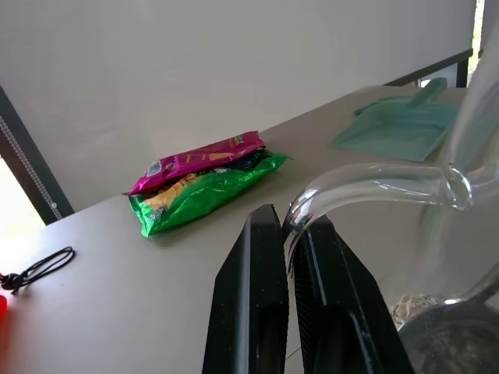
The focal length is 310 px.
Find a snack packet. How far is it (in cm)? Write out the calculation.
Location: (188, 199)
Opposite edges: (138, 216), (282, 163)
Span in pixels = sqrt((282 - 138)^2 + (216 - 163)^2) = 153 px
True span: about 19.5 cm
Depth = focal length * true span / span in pixels = 310 * 19.5 / 153 = 39.5 cm
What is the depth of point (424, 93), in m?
0.47
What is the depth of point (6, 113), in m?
0.51
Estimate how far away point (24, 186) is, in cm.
57.3
